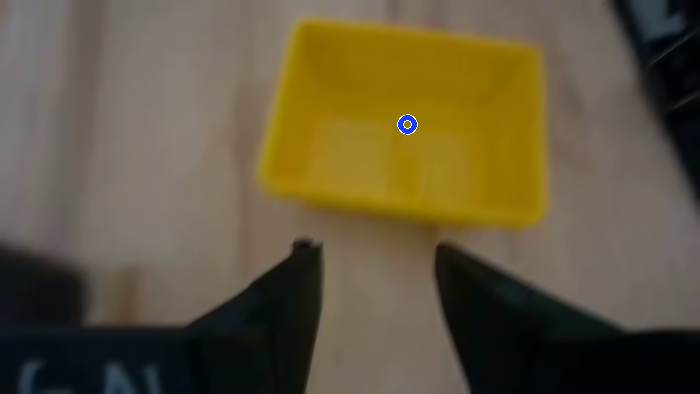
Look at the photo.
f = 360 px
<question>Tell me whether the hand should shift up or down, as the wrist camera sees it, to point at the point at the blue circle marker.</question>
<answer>Up.</answer>
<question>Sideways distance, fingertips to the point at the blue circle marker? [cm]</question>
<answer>3.2 cm right.</answer>
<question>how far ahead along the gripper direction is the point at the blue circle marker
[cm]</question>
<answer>18.3 cm.</answer>
